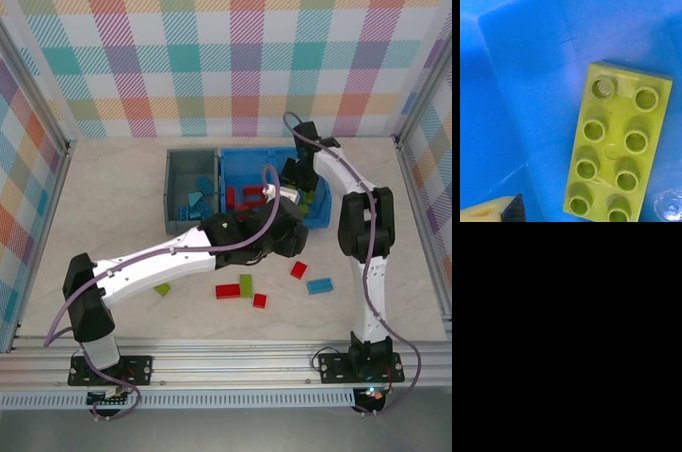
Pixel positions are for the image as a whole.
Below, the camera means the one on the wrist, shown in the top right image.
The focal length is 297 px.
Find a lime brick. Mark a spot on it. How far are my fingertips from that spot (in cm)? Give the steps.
Where the fingertips would meet: pixel (607, 211), depth ≈ 9.3 cm
Lime brick: pixel (617, 144), depth ≈ 11.1 cm
Ahead = object depth - fingertip depth = 11.1 - 9.3 = 1.8 cm
Right of the fingertips ≈ 0.4 cm
Down from the fingertips ≈ -1.8 cm
Straight-line distance = sqrt(ahead^2 + right^2 + down^2) = sqrt(1.8^2 + 0.4^2 + (-1.8)^2) = 2.6 cm
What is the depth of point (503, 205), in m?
0.081
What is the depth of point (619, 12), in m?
0.120
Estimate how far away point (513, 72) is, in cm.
13.5
